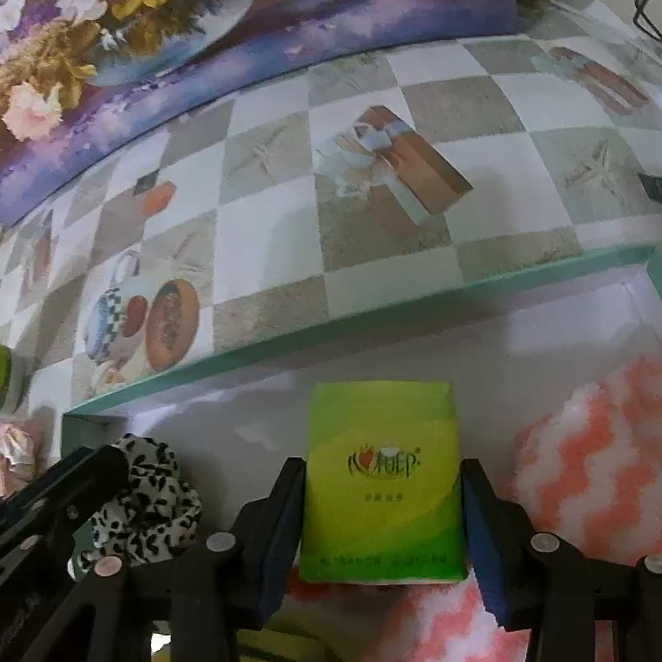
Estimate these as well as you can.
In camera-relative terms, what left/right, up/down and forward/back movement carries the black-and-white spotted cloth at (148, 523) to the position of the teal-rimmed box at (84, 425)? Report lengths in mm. left by 69 mm / up by 28 mm / forward by 43 mm
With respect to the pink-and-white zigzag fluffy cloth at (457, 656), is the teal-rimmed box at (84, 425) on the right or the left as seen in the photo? left
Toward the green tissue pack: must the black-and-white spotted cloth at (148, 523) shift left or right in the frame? right
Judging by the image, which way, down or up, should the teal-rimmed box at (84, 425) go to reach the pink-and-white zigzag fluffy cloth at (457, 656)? down
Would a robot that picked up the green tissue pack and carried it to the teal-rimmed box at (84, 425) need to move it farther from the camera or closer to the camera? farther
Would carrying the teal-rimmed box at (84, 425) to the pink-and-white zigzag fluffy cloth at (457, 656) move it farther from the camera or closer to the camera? closer
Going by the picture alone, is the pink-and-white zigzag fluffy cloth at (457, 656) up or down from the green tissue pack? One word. down
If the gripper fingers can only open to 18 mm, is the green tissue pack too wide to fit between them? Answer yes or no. yes
